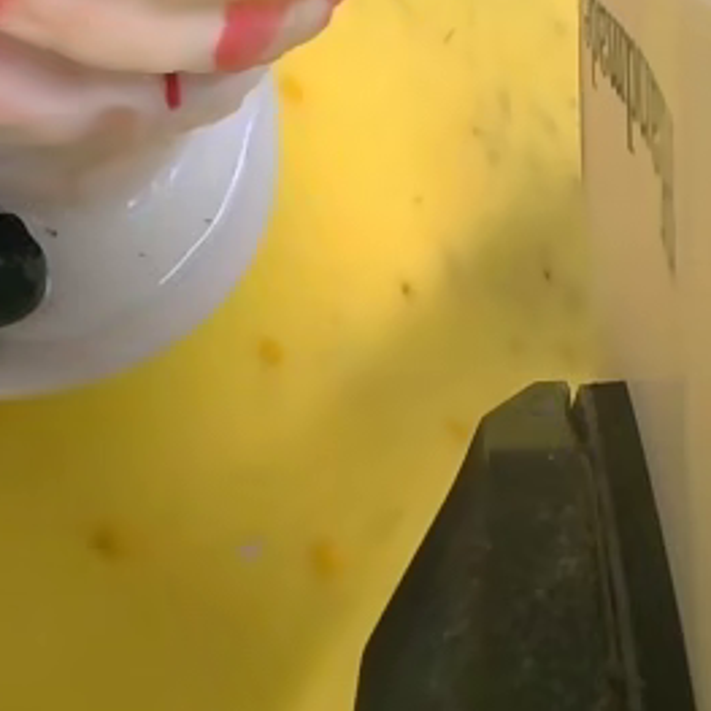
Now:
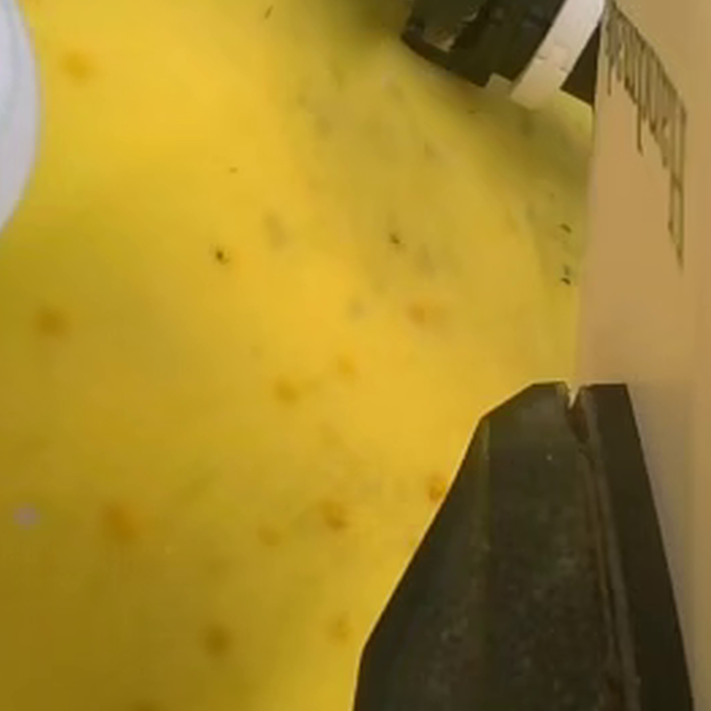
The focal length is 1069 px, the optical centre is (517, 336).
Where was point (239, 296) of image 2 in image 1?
[426, 331]
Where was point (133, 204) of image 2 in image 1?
[341, 234]
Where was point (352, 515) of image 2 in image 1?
hidden
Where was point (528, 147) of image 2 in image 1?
hidden
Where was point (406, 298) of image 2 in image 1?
[560, 338]
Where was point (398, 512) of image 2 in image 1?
hidden
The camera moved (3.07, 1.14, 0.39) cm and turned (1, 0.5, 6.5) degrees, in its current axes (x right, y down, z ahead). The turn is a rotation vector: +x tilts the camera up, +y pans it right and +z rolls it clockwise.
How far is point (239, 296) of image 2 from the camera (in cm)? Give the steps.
Same point in image 1: (426, 331)
Lens distortion: small
With the camera's turn undone = (426, 331) rotated by (-1, -0.5, -6.5) degrees = (418, 360)
Disparity in x = 418 - 239 = 179 px
Pixels from centre = 418 - 517 = -99 px
Depth = (focal length × move right - pixels from centre × move ahead) / disparity = (1069 × 3.07 - (-99) × 0.39) / 179 = (3281.83 - (-38.61)) / 179 = 3320.44 / 179 = 18.5 cm
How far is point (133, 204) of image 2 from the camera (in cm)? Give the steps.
Same point in image 1: (341, 234)
Lens distortion: small
With the camera's turn undone = (341, 234) rotated by (-1, -0.5, -6.5) degrees = (322, 274)
Disparity in x = 322 - 133 = 189 px
Pixels from centre = 322 - 517 = -195 px
Depth = (focal length × move right - pixels from centre × move ahead) / disparity = (1069 × 3.07 - (-195) × 0.39) / 189 = (3281.83 - (-76.05)) / 189 = 3357.88 / 189 = 17.8 cm
